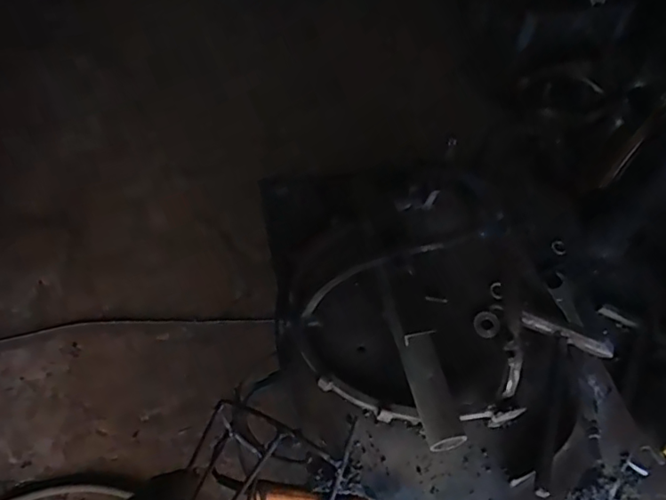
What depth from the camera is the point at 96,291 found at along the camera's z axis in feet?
4.904

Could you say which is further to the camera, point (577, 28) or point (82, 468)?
point (577, 28)

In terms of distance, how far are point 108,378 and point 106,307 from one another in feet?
0.718

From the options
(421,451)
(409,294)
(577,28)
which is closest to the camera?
(421,451)

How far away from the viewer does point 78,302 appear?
1.487m

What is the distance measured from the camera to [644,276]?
634 millimetres

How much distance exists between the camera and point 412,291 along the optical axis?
0.560 m

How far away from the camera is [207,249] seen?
1.570 m

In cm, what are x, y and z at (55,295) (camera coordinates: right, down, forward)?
(-74.1, 12.2, 148.9)

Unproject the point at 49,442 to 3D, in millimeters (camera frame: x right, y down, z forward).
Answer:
(-661, 449, 1298)

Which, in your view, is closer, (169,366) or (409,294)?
(409,294)

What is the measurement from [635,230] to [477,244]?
7.82 inches

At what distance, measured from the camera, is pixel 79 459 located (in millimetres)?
1274

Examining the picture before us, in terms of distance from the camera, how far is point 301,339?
21.32 inches

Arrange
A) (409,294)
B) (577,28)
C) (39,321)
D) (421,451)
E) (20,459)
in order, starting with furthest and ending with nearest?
(577,28)
(39,321)
(20,459)
(409,294)
(421,451)

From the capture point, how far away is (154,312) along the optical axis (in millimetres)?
1525

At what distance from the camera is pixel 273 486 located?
0.739 meters

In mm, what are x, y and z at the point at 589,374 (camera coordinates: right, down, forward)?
(251, 122, 547)

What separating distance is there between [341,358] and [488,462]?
0.532 feet

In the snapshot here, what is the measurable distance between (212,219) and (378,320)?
1.123 metres

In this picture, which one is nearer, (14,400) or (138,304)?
(14,400)

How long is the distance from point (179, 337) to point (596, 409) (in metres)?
1.116

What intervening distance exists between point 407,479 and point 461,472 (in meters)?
0.048
